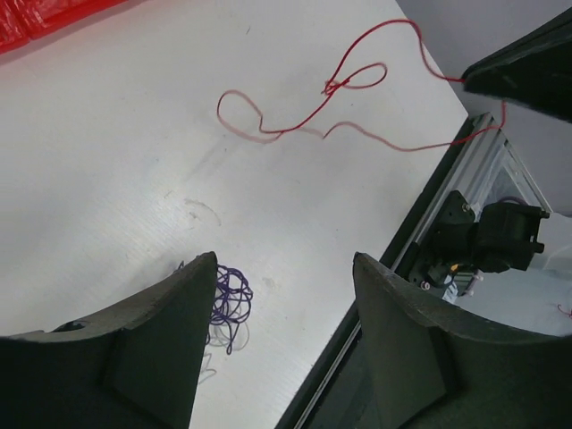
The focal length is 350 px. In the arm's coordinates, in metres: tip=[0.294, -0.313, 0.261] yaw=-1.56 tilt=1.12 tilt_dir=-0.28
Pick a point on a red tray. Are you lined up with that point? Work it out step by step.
Red tray: at (42, 17)
Where the gripper would land, going straight down: (163, 268)
Offset right in the picture: about -0.120 m
Offset up in the picture: about 0.209 m
Picture right, in the arm's axes = (cos(yaw), sin(yaw)) = (cos(-1.56), sin(-1.56)) = (0.011, -1.000)
Picture up, in the arm's axes = (-sin(yaw), cos(yaw)) = (1.000, 0.011)
Move = offset right * picture right + offset up * picture up = -0.120 * (0.011, -1.000) + 0.209 * (1.000, 0.011) = (0.208, 0.122) m
New position = tip + move = (0.294, -0.313) + (0.208, 0.122) = (0.502, -0.191) m
Distance to move = sqrt(0.208^2 + 0.122^2) = 0.241 m
Lined up (within 0.02 m)? 0.241 >= 0.02, so no
